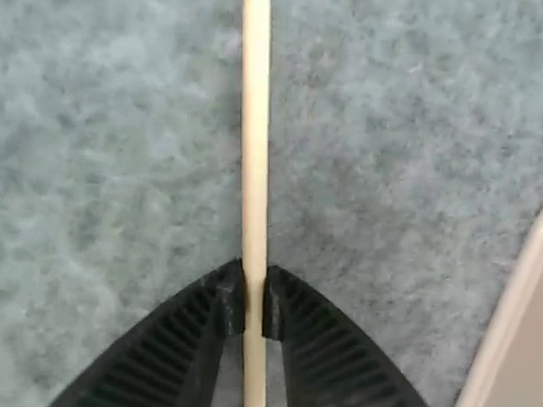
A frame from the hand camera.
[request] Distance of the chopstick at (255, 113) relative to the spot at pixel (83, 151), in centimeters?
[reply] 4.9 centimeters.
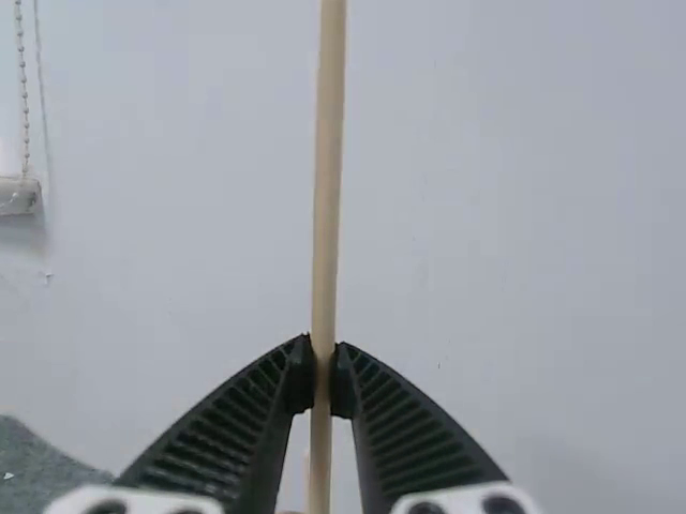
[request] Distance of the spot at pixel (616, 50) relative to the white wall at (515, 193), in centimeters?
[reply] 8.9 centimeters.
